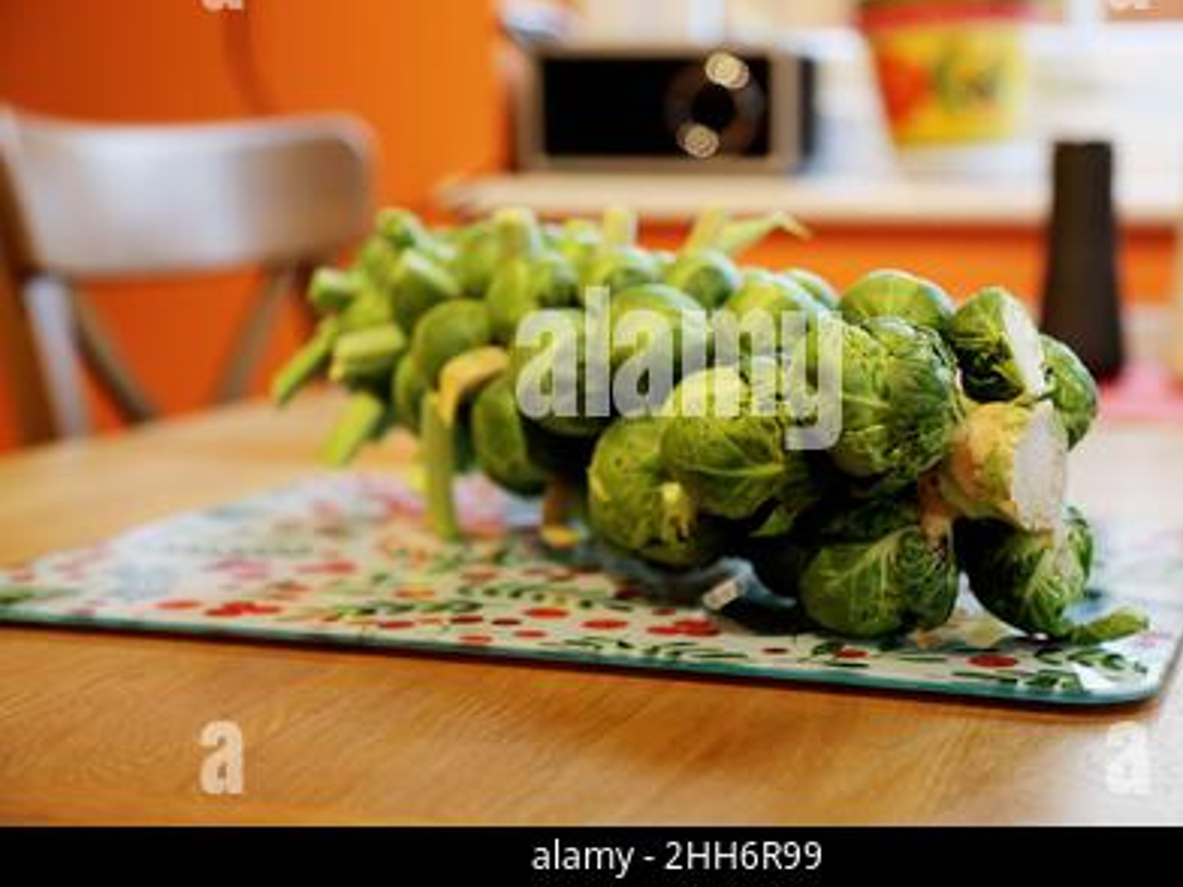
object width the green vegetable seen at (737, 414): 12.0 cm.
